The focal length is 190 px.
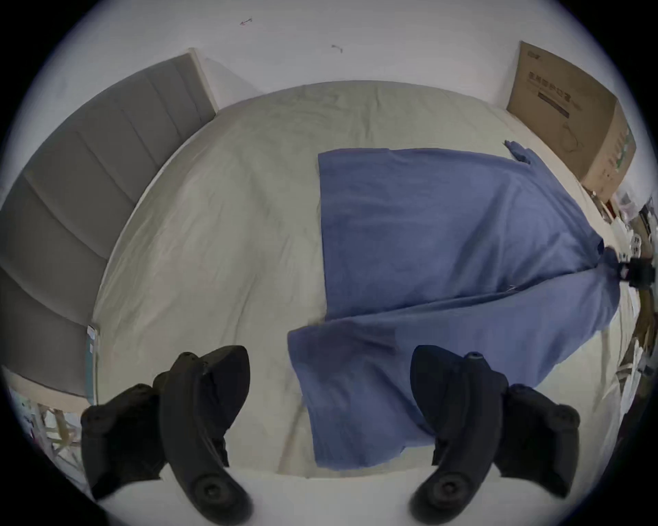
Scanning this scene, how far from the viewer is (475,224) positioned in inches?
7.77

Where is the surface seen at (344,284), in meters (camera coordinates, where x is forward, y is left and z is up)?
(0.181, -0.014, -0.019)

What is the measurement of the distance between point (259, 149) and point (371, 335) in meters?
0.366

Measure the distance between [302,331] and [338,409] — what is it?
75 mm

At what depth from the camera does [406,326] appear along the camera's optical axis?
6.11 inches

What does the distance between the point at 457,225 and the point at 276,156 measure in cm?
29.9

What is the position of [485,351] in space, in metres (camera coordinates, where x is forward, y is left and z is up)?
(0.134, -0.149, -0.084)

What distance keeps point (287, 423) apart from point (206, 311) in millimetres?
140

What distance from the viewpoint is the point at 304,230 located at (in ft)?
0.702

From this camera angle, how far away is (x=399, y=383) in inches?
5.27

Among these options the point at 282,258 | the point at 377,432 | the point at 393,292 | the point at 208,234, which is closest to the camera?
the point at 377,432

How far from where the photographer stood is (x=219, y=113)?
0.581 m

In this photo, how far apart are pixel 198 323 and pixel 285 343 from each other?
105 millimetres

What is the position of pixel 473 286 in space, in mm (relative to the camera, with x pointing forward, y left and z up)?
(165, -148, -23)

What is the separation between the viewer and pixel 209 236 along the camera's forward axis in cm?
22.9

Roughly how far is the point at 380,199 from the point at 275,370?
0.711 ft

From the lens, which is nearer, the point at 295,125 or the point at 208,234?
the point at 208,234

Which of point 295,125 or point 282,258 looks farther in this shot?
point 295,125

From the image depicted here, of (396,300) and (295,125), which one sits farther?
(295,125)

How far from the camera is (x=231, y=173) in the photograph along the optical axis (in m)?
0.292

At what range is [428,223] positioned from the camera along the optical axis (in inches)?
7.99

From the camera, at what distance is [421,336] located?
0.493 ft

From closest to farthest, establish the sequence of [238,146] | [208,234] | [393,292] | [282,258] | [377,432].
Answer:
[377,432], [393,292], [282,258], [208,234], [238,146]
